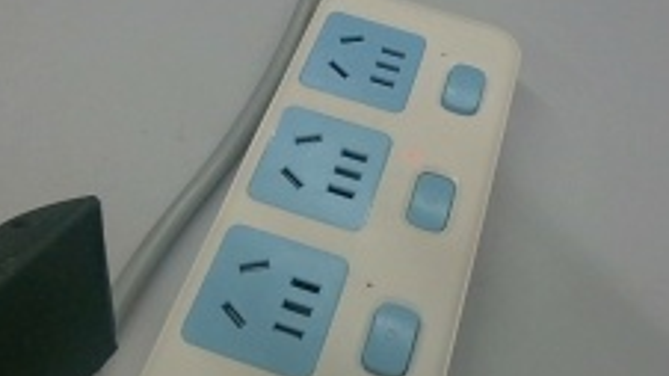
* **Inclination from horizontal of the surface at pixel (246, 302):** 1°
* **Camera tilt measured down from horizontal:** 61°
